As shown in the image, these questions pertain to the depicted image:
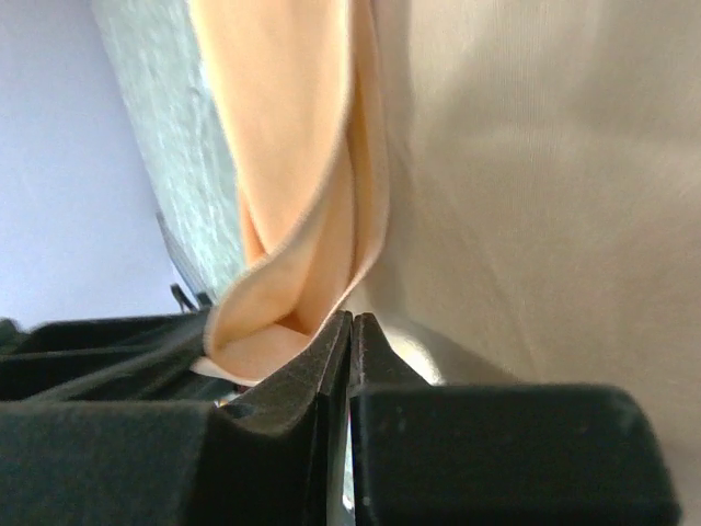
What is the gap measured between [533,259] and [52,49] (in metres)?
0.628

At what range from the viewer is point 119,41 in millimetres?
451

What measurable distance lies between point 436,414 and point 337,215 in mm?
108

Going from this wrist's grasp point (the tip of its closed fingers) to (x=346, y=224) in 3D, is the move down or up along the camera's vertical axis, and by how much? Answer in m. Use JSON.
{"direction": "up", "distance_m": 0.029}

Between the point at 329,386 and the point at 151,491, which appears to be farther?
the point at 329,386

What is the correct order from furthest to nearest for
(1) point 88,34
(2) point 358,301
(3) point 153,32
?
(1) point 88,34, (3) point 153,32, (2) point 358,301

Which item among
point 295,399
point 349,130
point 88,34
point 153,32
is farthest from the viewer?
point 88,34

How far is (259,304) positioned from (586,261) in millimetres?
96

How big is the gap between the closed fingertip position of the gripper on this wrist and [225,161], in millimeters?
172

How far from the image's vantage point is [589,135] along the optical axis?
0.254ft

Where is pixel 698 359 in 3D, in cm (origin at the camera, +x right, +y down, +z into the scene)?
(5.7, 1.6, 7.5)

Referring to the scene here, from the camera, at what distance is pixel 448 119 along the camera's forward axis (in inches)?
4.15

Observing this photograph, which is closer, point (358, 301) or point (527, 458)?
point (527, 458)

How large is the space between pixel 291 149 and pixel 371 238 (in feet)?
0.113

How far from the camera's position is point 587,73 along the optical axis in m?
0.074

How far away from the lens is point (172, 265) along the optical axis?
743mm

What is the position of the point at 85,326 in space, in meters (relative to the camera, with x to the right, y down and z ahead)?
(-0.097, 0.023, 0.179)

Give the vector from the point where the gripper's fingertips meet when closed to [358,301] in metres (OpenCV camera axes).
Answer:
(0.002, -0.004, 0.024)

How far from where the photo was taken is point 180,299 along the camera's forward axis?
0.764 m

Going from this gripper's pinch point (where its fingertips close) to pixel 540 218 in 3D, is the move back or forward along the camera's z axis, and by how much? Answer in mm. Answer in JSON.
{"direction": "back", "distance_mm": 56}

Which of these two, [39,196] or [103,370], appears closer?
[103,370]

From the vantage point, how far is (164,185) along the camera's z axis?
0.549 meters

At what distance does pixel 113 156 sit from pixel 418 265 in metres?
0.609

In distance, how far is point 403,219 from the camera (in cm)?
13.4

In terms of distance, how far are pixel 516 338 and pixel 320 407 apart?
0.187ft

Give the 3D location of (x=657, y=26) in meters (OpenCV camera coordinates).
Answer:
(0.043, -0.033, 0.063)

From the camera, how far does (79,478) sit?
0.031 metres
